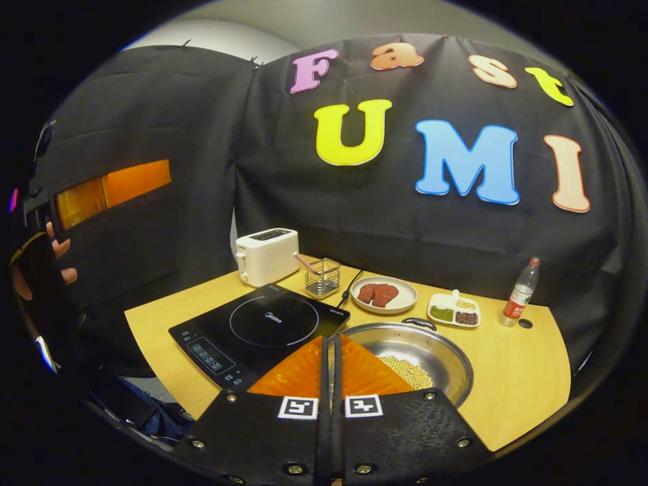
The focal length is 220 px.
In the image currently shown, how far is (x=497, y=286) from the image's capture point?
21.75 inches

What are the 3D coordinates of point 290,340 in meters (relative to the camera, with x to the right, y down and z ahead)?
(-0.066, 0.217, 0.384)

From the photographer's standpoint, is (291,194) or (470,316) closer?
(470,316)

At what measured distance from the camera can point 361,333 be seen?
1.231 ft

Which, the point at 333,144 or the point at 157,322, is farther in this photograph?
the point at 333,144

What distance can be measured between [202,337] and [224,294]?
0.277 meters

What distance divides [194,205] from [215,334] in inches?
39.88

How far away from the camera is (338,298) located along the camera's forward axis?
2.092 ft

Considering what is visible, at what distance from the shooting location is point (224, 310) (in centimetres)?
45.8

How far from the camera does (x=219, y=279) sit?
72.5cm

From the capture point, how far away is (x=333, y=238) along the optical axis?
89.5cm

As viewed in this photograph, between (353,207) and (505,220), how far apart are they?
56.1 centimetres

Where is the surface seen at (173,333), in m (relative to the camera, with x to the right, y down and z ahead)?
(-0.317, 0.213, 0.337)

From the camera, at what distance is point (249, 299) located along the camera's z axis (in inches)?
20.44

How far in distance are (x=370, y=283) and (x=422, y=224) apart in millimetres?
292

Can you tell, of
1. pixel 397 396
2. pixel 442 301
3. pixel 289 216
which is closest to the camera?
pixel 397 396

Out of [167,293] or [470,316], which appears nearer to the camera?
[470,316]

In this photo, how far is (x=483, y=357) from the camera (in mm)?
329

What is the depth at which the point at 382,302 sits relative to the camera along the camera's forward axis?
0.585 meters

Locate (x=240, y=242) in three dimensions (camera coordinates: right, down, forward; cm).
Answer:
(-26.4, -0.2, 65.3)

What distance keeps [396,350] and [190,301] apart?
585 mm

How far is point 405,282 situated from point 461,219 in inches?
11.99

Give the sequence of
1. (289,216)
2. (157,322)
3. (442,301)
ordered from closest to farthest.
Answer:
(157,322)
(442,301)
(289,216)
